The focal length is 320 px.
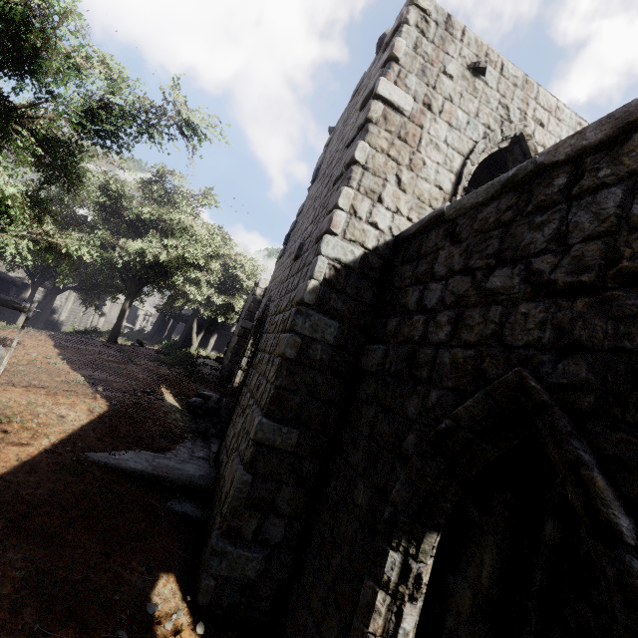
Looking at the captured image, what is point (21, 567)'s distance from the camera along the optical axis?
3518mm

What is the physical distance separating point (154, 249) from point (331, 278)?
32.9 feet

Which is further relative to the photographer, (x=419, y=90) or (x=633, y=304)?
(x=419, y=90)

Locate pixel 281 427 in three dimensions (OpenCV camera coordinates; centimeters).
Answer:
(-53, 152, 449)

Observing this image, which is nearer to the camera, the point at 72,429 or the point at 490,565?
the point at 490,565

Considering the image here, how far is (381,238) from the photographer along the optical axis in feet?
17.2

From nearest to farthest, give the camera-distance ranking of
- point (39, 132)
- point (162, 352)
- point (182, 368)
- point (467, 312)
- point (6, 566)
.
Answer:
point (467, 312) → point (6, 566) → point (39, 132) → point (182, 368) → point (162, 352)

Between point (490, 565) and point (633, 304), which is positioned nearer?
point (633, 304)

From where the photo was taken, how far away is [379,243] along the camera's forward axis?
206 inches

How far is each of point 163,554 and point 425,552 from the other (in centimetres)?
377

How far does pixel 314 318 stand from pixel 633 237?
3.48m

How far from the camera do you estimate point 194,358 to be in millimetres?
17062

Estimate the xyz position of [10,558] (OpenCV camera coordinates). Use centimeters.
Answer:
(-344, 267, 356)

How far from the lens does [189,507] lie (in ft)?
18.5

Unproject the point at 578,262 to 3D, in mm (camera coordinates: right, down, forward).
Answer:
(1865, -405, 2291)

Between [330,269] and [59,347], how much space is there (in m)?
11.4

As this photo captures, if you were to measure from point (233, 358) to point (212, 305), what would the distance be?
35.7ft

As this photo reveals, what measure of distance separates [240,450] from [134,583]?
76.3 inches

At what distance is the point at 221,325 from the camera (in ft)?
93.6

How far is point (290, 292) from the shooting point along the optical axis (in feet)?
20.2

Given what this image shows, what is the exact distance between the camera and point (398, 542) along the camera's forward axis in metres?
2.89

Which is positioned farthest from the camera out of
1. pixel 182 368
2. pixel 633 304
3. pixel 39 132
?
pixel 182 368

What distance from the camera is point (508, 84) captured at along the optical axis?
6.35m
